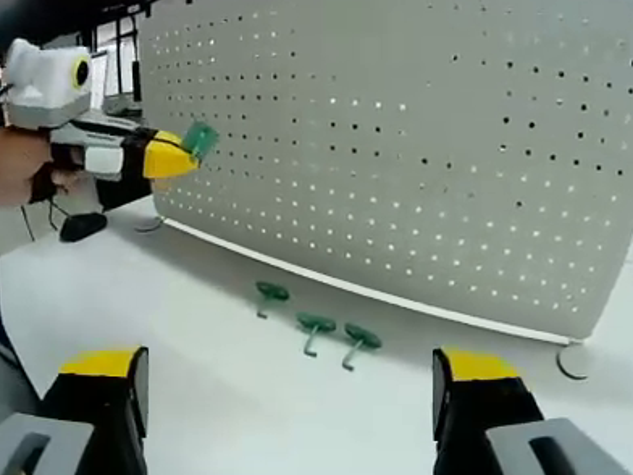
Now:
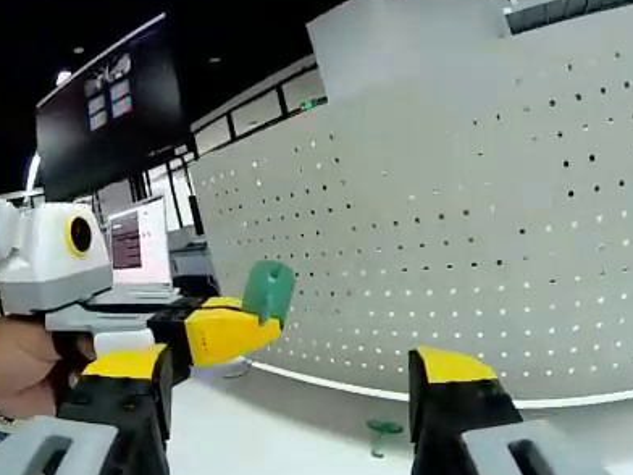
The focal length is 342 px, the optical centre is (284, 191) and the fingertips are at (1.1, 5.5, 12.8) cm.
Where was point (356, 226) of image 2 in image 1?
[295, 118]
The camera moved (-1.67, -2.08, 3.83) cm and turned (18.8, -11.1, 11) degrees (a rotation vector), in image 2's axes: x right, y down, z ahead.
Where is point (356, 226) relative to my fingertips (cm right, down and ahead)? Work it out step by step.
Same point in image 1: (295, 118)
Lens distortion: too large to triangulate
Depth ≈ 37.1 cm
Right of the camera = (x − centre x) × depth ÷ focal length = (356 − 284) × 37.1 ÷ 342 = 7.8 cm
Down from the camera = (y − centre y) × depth ÷ focal length = (226 − 191) × 37.1 ÷ 342 = 3.8 cm
From the fingertips = (right, down, depth) − fingertips = (7.8, 3.8, 37.1) − (1.1, 5.5, 12.8) = (6.7, -1.7, 24.3) cm
Between the fingers? no
